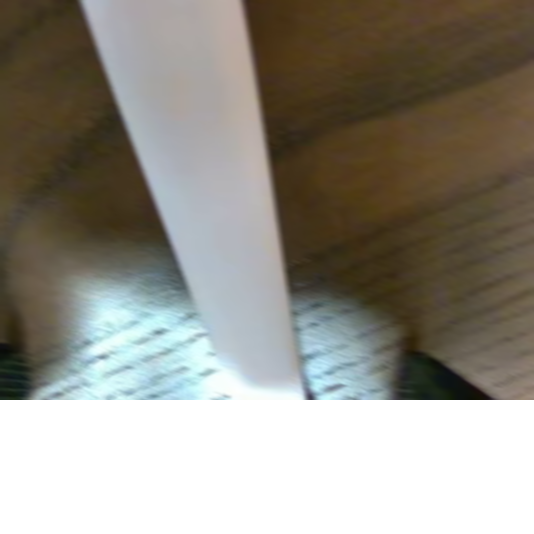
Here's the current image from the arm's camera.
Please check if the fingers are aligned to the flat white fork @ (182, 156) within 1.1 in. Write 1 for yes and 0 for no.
0

